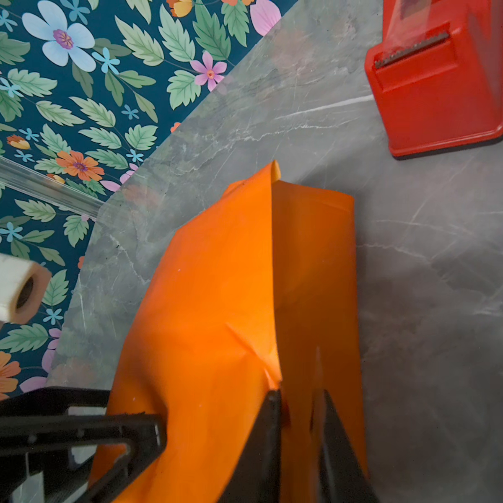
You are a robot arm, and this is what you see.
fingertips nearer the paper at <230, 283> or the red tape dispenser at <444, 86>: the paper
